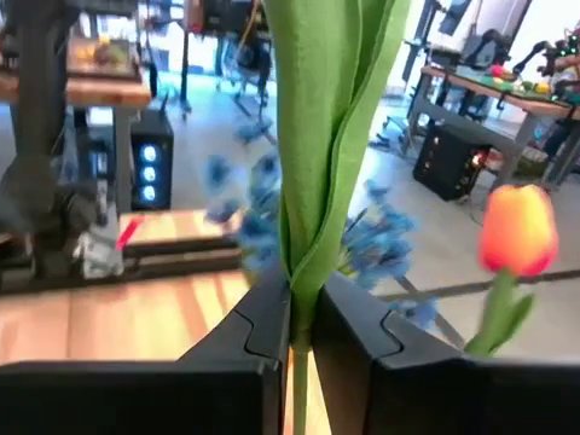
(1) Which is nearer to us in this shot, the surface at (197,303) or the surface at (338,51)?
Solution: the surface at (338,51)
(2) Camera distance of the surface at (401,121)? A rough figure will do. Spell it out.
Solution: fourteen feet
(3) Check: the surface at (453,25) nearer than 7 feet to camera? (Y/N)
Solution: N
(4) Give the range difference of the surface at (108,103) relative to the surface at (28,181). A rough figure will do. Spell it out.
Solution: three feet
